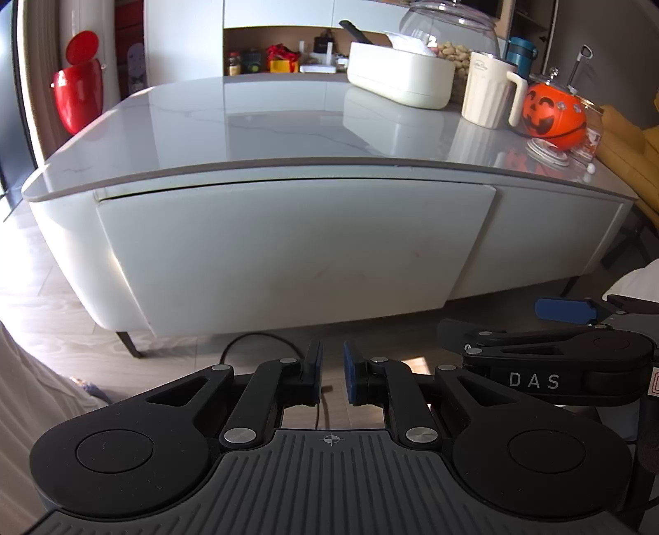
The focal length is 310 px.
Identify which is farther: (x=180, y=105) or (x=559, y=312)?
(x=180, y=105)

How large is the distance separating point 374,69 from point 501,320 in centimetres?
62.9

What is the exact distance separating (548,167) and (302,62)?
1.523m

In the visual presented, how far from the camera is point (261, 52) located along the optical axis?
127.7 centimetres

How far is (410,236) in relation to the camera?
1.149 ft

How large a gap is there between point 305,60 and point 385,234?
61.88 inches

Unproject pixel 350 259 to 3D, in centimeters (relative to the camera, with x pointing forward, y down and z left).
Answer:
(35.3, -1.3, -1.7)

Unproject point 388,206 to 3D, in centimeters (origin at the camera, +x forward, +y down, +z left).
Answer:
(31.3, -6.7, -5.6)

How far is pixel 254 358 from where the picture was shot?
0.524 metres

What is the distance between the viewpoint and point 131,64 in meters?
1.066

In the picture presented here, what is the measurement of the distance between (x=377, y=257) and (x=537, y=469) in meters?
0.327

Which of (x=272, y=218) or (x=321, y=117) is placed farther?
(x=321, y=117)

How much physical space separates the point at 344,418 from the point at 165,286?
35.1 cm

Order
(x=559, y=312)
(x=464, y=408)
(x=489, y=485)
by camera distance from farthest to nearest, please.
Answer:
(x=559, y=312), (x=464, y=408), (x=489, y=485)

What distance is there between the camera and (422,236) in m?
0.356

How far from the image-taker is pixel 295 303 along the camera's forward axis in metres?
0.383

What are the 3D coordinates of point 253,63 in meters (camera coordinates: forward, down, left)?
(1.285, -1.086, 0.428)

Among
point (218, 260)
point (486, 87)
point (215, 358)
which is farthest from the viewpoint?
point (215, 358)

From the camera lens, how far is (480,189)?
326 millimetres

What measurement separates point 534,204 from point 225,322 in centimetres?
46.8

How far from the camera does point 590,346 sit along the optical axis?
102mm

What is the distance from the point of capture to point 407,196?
31.0 centimetres

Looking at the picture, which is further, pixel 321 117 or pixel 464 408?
pixel 321 117
